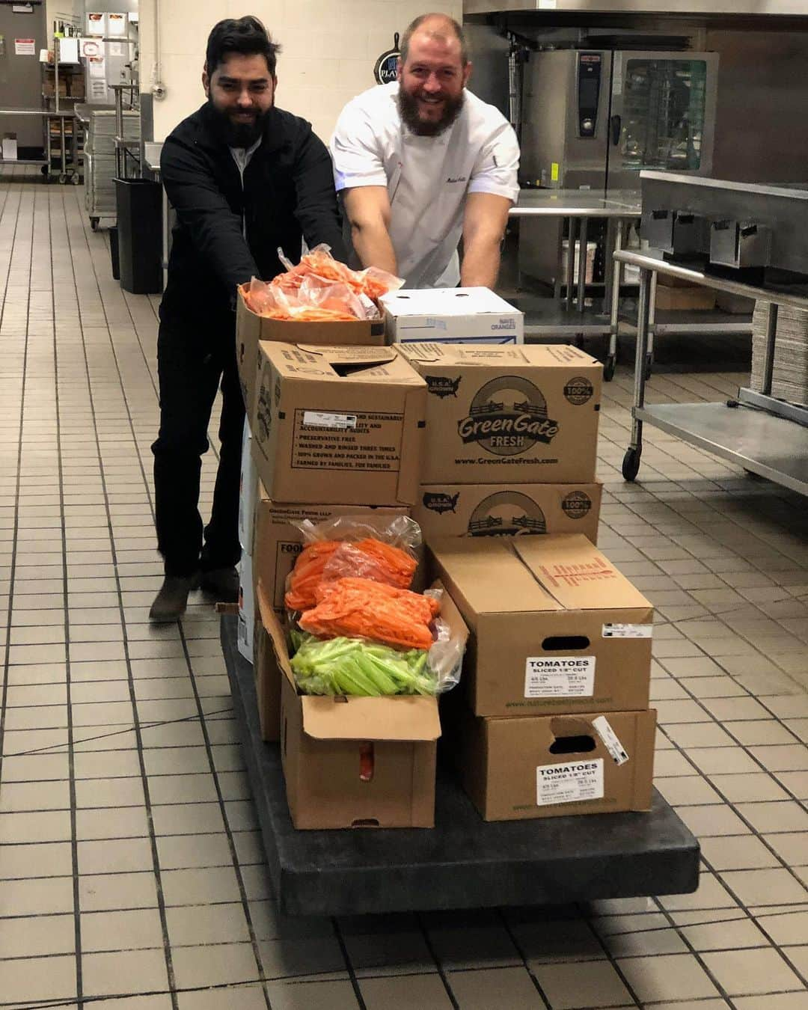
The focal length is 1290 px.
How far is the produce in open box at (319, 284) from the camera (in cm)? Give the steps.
Edges: (240, 287), (400, 286)
Physical size ≈ 34.1 cm
Size in pixels = √((400 - 240)² + (287 - 286)²) = 160 px
Distance from the camera = focal length × physical size / size in pixels = 1290 × 34.1 / 160 = 274.9 cm
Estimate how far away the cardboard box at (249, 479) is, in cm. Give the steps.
Edges: (248, 422), (243, 553)
Physical size ≈ 29.0 cm
Size in pixels = √((248 - 243)² + (553 - 422)²) = 131 px
Distance from the camera = focal length × physical size / size in pixels = 1290 × 29.0 / 131 = 285.6 cm
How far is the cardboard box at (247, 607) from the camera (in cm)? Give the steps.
Edges: (248, 554), (245, 659)
Physical size ≈ 23.9 cm
Size in pixels = √((248 - 245)² + (659 - 554)²) = 105 px
Distance from the camera = focal length × physical size / size in pixels = 1290 × 23.9 / 105 = 293.6 cm
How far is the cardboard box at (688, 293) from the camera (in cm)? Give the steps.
Edges: (654, 292), (715, 297)
Physical size ≈ 37.7 cm
Size in pixels = √((715 - 654)² + (297 - 292)²) = 61 px
Distance from the camera = focal length × physical size / size in pixels = 1290 × 37.7 / 61 = 797.3 cm
